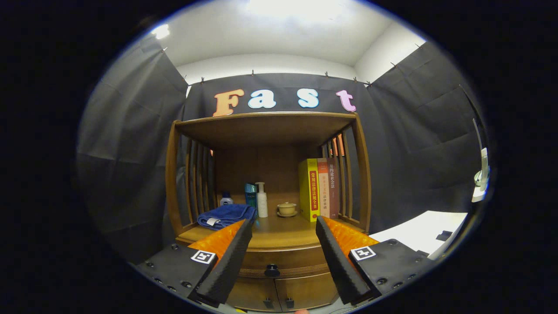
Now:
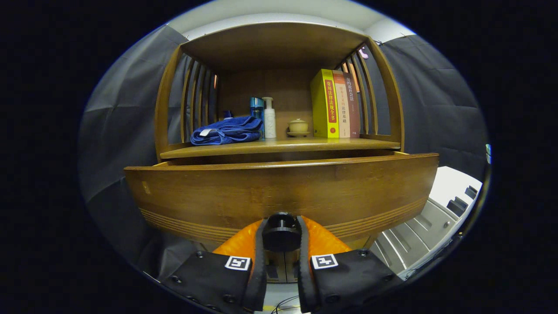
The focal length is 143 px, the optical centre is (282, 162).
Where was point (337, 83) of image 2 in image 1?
[320, 173]
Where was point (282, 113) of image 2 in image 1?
[272, 194]
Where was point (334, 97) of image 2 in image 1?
[317, 188]
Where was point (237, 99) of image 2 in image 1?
[233, 176]
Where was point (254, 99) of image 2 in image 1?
[248, 185]
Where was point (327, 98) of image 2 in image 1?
[311, 190]
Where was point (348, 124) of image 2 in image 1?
[328, 209]
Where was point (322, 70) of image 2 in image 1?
[308, 160]
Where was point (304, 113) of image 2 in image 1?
[292, 194]
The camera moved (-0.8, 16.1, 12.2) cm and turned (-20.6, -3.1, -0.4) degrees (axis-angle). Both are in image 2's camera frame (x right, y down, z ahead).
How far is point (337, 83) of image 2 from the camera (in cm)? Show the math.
Same point in image 1: (320, 173)
Lens distortion: too large to triangulate
Depth by eye ≈ 38.0 cm
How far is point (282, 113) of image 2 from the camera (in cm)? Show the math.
Same point in image 1: (272, 194)
Lens distortion: too large to triangulate
Depth by eye ≈ 57.2 cm
